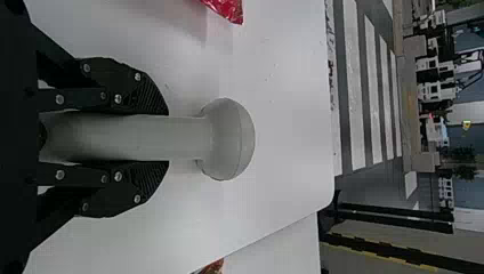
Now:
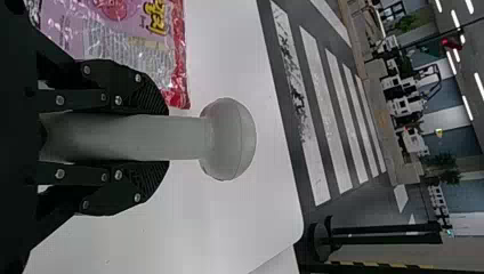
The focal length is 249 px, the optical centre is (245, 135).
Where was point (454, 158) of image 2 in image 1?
[475, 153]
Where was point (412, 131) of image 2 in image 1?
[438, 120]
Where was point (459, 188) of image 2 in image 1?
[471, 184]
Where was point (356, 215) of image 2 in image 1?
[364, 193]
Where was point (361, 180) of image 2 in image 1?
[375, 161]
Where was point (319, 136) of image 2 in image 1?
[341, 109]
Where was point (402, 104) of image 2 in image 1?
[433, 89]
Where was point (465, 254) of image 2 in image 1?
[470, 247]
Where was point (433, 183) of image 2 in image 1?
[445, 175]
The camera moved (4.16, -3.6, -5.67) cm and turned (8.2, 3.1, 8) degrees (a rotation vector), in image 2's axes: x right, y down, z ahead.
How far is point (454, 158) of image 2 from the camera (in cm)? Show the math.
Match in image 1: (475, 153)
Lens distortion: small
With the camera's turn undone = (475, 153) rotated by (-8.2, -3.1, -8) degrees = (456, 157)
Parallax in x = 456 - 454 = 2 px, too small to triangulate
Depth by eye ≈ 1170.0 cm
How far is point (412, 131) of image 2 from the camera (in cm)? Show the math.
Match in image 1: (438, 120)
Lens distortion: small
With the camera's turn undone = (438, 120) rotated by (-8.2, -3.1, -8) degrees = (415, 131)
Parallax in x = 415 - 412 = 3 px, too small to triangulate
Depth by eye ≈ 783.1 cm
